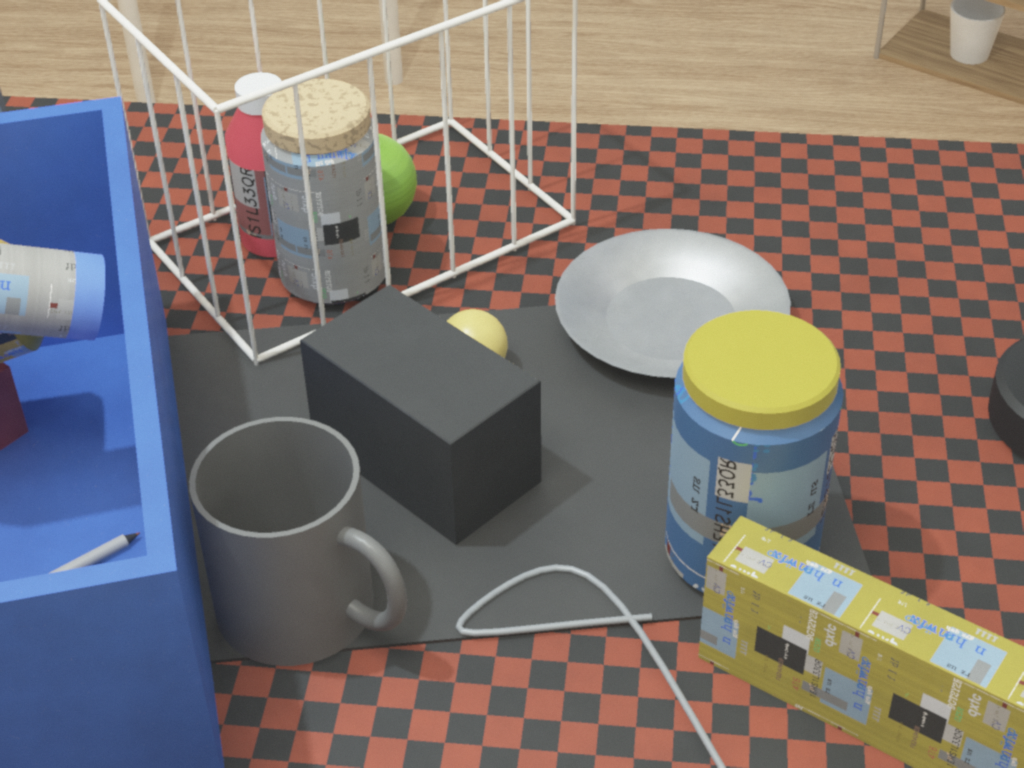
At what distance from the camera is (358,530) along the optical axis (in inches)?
33.02

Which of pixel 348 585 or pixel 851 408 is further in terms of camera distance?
pixel 851 408

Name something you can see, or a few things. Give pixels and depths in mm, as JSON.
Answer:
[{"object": "plate", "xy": [660, 294], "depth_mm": 1101}]

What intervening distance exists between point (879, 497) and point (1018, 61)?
1.832 metres

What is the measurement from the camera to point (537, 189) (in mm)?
1188

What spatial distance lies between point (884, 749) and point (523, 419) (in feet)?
0.850

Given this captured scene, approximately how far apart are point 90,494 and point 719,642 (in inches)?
14.76

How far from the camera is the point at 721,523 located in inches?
34.19

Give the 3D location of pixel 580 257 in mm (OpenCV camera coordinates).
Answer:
(45, -83, 1108)

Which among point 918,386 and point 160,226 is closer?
point 918,386

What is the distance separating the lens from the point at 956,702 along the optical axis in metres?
0.787

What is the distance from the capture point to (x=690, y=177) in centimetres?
120.9

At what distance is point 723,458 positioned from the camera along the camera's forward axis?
2.750 feet

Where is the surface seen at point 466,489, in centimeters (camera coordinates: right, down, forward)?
(-2.5, 5.8, 92.5)

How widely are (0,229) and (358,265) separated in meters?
0.221

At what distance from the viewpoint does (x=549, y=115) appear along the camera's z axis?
2.544 meters

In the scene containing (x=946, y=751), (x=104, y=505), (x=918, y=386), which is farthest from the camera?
(x=918, y=386)

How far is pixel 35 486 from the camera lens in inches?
38.80
